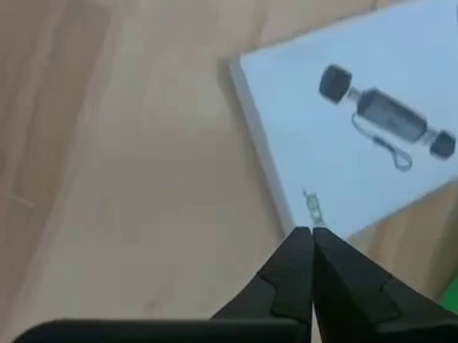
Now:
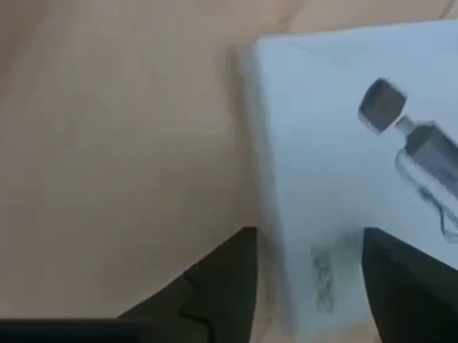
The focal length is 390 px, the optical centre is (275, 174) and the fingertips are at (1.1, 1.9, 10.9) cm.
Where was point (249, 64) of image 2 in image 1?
[238, 75]
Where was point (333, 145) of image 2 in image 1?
[308, 118]
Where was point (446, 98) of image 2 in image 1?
[384, 69]
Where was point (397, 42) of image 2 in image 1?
[339, 37]
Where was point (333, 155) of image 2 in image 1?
[310, 125]
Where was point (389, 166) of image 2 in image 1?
[348, 125]
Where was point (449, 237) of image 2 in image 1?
[401, 169]
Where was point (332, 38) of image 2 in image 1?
[292, 45]
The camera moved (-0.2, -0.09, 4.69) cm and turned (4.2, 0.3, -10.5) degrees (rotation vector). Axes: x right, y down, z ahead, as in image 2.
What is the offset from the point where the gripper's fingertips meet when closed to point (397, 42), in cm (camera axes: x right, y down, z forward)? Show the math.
In image 1: (339, 37)
Lens distortion: small
With the camera's turn undone = (339, 37) rotated by (-4.2, -0.3, 10.5) degrees = (356, 82)
Disparity in x = 356 − 397 = -41 px
Pixels from centre = 356 − 275 = 81 px
Depth = (focal length × move right − pixels from centre × move ahead) ÷ disparity = (390 × (-0.2) − 81 × 4.69) ÷ (-41) = (-78 − 379.89) ÷ (-41) = -457.89 ÷ (-41) = 11.2 cm
Right of the camera = (x − centre x) × depth ÷ focal length = (397 − 275) × 11.2 ÷ 390 = 3.5 cm
Down from the camera = (y − centre y) × depth ÷ focal length = (42 − 174) × 11.2 ÷ 390 = -3.8 cm
From the fingertips = (right, down, depth) − fingertips = (3.5, -3.8, 11.2) − (1.1, 1.9, 10.9) = (2.4, -5.7, 0.3) cm
Would the fingertips close on that exact spot? no
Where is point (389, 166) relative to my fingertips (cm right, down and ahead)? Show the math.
In image 1: (348, 125)
Lens distortion: small
With the camera's turn undone = (348, 125) rotated by (-4.2, -0.3, 10.5) degrees = (351, 168)
Disparity in x = 351 − 389 = -38 px
Pixels from centre = 351 − 275 = 76 px
Depth = (focal length × move right − pixels from centre × move ahead) ÷ disparity = (390 × (-0.2) − 76 × 4.69) ÷ (-38) = (-78 − 356.44) ÷ (-38) = -434.44 ÷ (-38) = 11.4 cm
Right of the camera = (x − centre x) × depth ÷ focal length = (389 − 275) × 11.4 ÷ 390 = 3.3 cm
Down from the camera = (y − centre y) × depth ÷ focal length = (166 − 174) × 11.4 ÷ 390 = -0.2 cm
From the fingertips = (right, down, depth) − fingertips = (3.3, -0.2, 11.4) − (1.1, 1.9, 10.9) = (2.2, -2.1, 0.5) cm
Would the fingertips close on that exact spot? maybe
